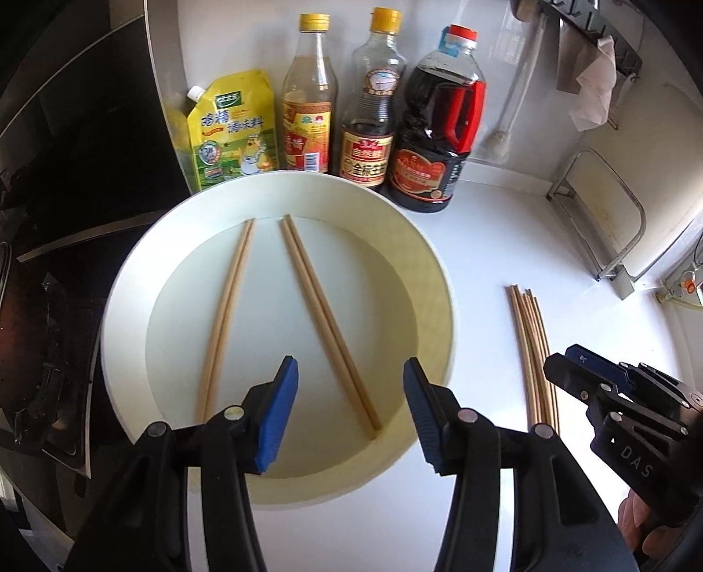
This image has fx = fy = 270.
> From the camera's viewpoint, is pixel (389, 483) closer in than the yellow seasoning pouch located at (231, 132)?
Yep.
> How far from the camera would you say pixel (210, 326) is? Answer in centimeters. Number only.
22.0
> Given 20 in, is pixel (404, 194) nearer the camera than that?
Yep.
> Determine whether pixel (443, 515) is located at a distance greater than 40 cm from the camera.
Nope.
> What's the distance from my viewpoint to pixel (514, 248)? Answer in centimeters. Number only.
34.4
